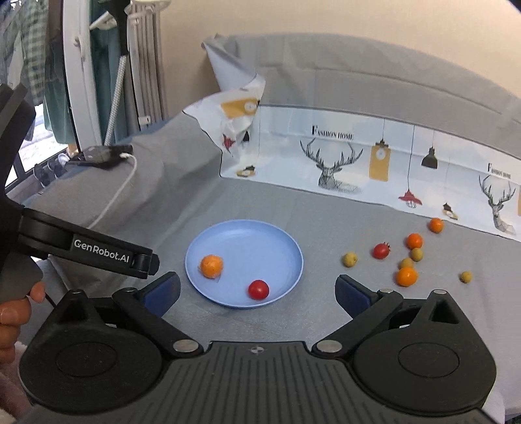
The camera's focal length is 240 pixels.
Query: If a cloth were dragged sideways across the view toward the left, which would be the final one it met, the orange fruit at (210, 267) or the small yellow-brown fruit at (416, 255)?
Result: the orange fruit
Query: Camera's view: is rightward or leftward the way to push the orange fruit at (210, 267) so it ends up touching the small yellow-brown fruit at (416, 255)?
Result: rightward
Query: If the blue plate at (254, 250) were tagged 'large' and the orange fruit at (210, 267) tagged 'small', would the tags be wrong?
Result: no
